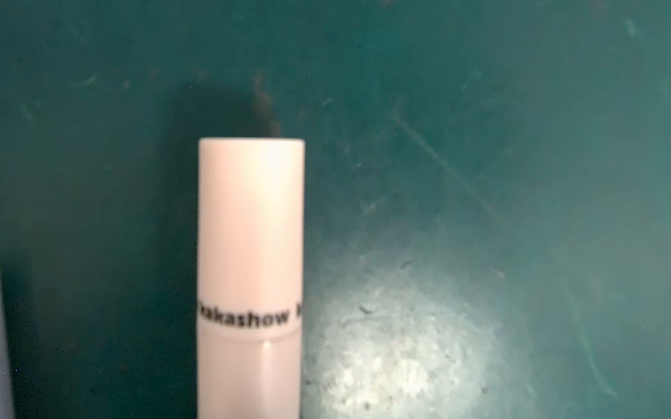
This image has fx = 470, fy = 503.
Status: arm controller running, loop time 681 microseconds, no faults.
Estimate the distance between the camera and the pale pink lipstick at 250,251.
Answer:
7.4 centimeters
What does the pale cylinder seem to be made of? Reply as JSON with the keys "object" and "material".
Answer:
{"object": "pale cylinder", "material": "plastic"}
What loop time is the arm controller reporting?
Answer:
The arm controller reports a loop time of 681 microseconds.
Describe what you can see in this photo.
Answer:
A pale pinkish-white cylindrical tube with dark lettering lies on a scuffed dark green surface, running off the bottom of the view. A bright patch of reflected light shows on the surface to the right of the tube. A sliver of something greyish is just visible at the lower left edge.
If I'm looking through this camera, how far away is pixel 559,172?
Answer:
11.0 centimeters
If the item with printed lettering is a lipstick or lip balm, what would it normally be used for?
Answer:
Colouring or moisturising the lips
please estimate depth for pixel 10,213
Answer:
7.7 centimeters
